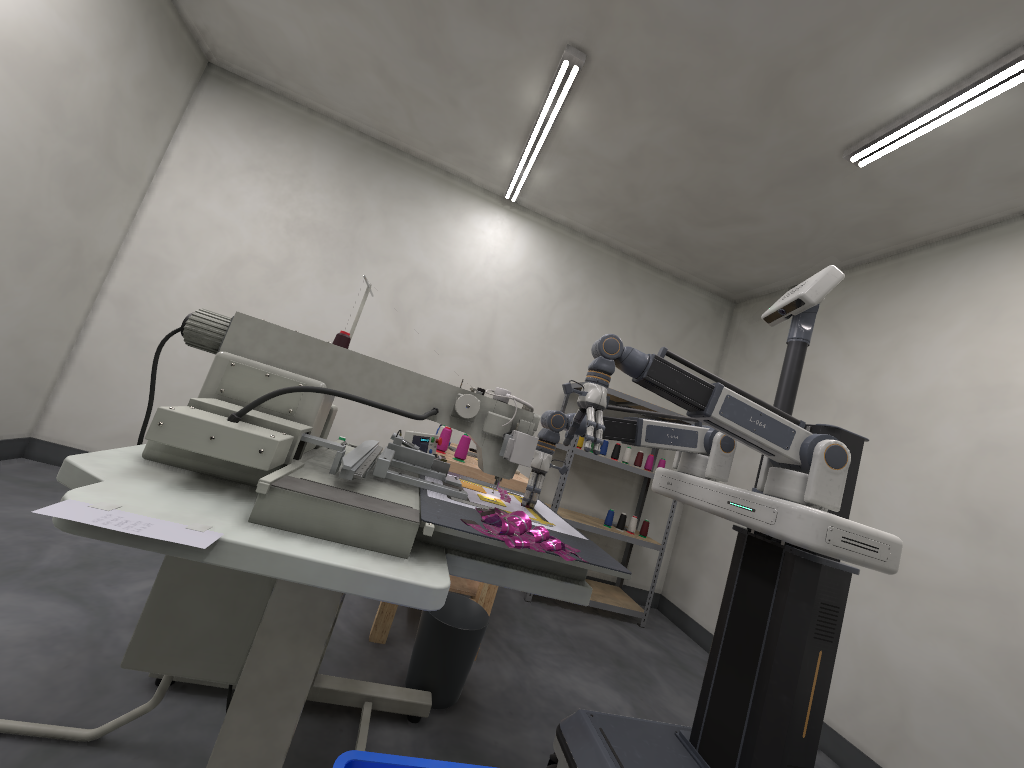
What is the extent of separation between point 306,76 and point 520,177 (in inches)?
57.04

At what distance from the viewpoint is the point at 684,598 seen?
292.0 centimetres

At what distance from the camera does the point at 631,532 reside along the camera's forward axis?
278.7 centimetres

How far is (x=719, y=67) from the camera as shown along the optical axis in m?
1.612

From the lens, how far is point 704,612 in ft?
8.920

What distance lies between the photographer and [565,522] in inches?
42.53

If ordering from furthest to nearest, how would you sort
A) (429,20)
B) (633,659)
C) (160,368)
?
(160,368), (633,659), (429,20)

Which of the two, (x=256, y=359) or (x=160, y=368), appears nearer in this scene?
(x=256, y=359)

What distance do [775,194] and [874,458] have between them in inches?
60.30

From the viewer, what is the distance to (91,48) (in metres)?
1.859

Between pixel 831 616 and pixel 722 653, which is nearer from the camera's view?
pixel 831 616

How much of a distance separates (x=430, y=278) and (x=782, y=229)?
2.327 metres

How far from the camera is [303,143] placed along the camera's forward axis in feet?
8.737

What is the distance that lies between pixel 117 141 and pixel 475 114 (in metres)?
1.992

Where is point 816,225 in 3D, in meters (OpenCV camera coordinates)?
(1.801, -0.937, 2.280)

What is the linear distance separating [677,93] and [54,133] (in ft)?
9.639

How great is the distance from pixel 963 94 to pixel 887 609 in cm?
214.8

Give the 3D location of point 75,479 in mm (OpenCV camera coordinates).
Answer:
(-697, 153, 616)

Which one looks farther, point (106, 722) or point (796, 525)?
point (106, 722)

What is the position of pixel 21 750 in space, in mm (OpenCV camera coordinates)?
(-1082, 809, 851)

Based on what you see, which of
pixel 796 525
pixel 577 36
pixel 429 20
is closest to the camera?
pixel 796 525

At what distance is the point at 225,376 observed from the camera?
82.6 centimetres

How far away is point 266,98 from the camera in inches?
103.17
